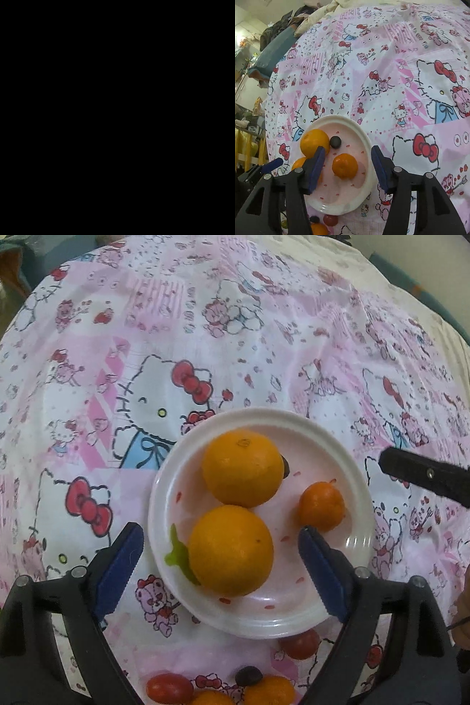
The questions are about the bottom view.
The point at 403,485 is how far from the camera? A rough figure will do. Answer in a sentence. It's roughly 21 centimetres from the lens.
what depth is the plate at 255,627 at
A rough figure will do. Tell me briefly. Looks like 14 centimetres.
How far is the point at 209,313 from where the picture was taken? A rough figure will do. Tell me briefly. Maybe 26 centimetres.
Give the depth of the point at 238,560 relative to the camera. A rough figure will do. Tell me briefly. Roughly 13 centimetres.
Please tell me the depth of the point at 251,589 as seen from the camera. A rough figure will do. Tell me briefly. Roughly 13 centimetres from the viewpoint.
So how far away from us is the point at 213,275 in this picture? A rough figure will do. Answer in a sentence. It's 27 centimetres away.
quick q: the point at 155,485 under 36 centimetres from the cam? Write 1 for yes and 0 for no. 1
